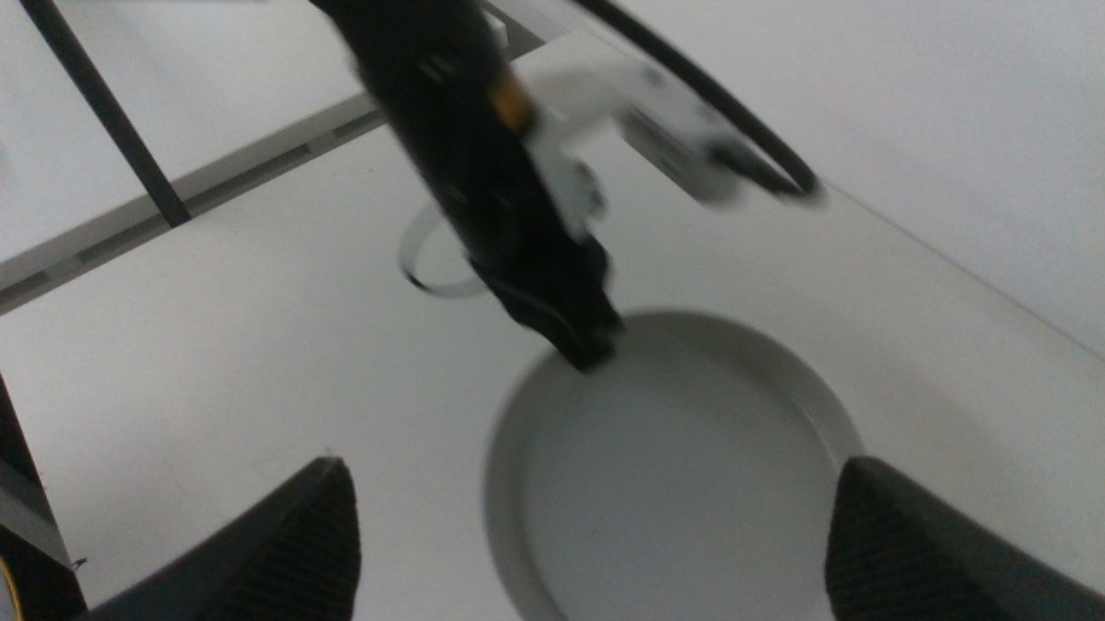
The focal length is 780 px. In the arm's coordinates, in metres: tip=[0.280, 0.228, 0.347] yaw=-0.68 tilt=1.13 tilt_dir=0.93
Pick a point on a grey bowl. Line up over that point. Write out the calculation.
Grey bowl: at (691, 464)
Where the gripper would land: below the image
Offset right in the image: about 0.058 m
Offset up in the image: about 0.214 m
Image right, in the arm's axes = (cos(yaw), sin(yaw)) = (cos(-0.68), sin(-0.68)) = (0.778, -0.629)
Image up, in the arm's axes = (-sin(yaw), cos(yaw)) = (0.629, 0.778)
Move = offset right * image right + offset up * image up = 0.058 * (0.778, -0.629) + 0.214 * (0.629, 0.778) = (0.180, 0.130) m
Goal = tip + move = (0.280, 0.228) + (0.180, 0.130) = (0.460, 0.358) m
Length of the move = sqrt(0.180^2 + 0.130^2) = 0.222 m
Lined up before the move (within 0.02 m)? 0.222 >= 0.02, so no
